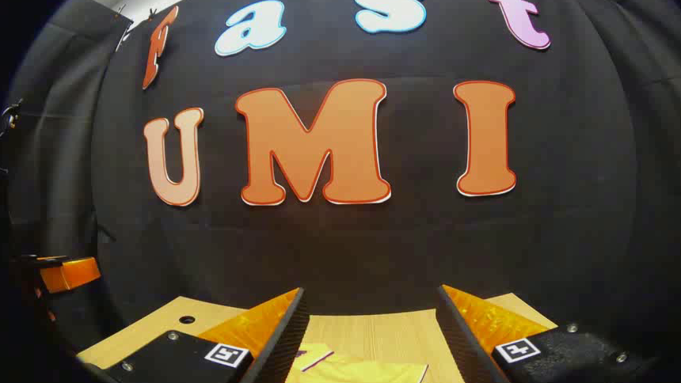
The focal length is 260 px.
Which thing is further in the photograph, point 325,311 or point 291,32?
point 325,311

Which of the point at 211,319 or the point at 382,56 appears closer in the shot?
the point at 382,56

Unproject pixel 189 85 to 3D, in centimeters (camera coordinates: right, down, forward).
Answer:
(-45.7, -34.5, 58.8)

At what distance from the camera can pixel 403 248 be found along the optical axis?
574mm

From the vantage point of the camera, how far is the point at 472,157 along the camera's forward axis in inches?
20.10

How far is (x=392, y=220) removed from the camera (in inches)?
22.11

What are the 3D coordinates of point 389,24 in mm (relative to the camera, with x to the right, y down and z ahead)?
(112, -480, 499)

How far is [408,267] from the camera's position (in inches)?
23.04

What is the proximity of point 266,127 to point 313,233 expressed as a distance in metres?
0.305

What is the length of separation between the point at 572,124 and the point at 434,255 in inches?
22.73

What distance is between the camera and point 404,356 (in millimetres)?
425

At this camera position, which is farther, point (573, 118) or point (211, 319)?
point (211, 319)

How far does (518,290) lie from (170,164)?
1.116m

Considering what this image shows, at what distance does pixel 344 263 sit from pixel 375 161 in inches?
11.54

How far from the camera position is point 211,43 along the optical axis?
56.9 cm

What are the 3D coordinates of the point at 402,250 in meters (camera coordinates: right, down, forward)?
(0.146, 0.161, 0.576)

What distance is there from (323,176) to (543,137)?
22.47 inches

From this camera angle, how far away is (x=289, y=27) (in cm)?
53.2

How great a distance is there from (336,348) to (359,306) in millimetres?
167

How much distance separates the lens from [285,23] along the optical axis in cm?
53.2

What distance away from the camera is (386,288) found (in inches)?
23.94
